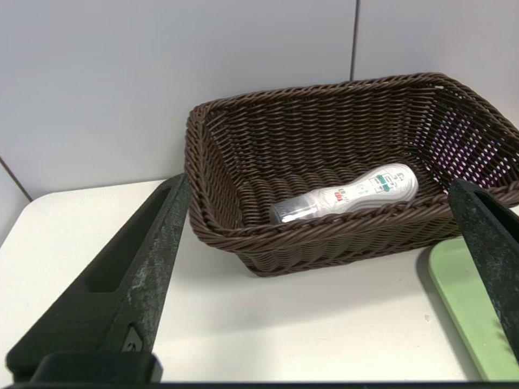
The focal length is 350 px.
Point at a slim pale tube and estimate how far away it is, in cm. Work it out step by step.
Location: (346, 195)
Edge pixels: (270, 209), (417, 178)
Size in the image = sqrt((417 - 270)^2 + (209 - 178)^2) = 150 px
True size ≈ 15.2 cm
Depth = focal length * true size / size in the image = 350 * 15.2 / 150 = 35.5 cm
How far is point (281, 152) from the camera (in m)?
0.410
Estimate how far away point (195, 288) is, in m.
0.327
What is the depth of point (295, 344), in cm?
28.5
